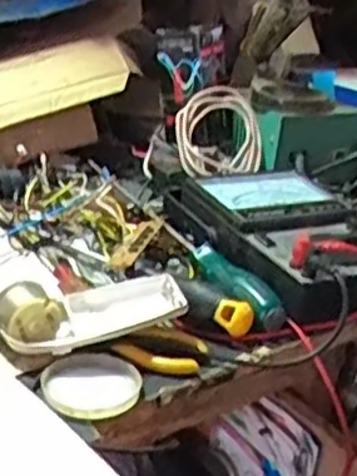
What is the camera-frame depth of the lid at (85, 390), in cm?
45.4
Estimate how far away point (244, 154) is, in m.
0.735
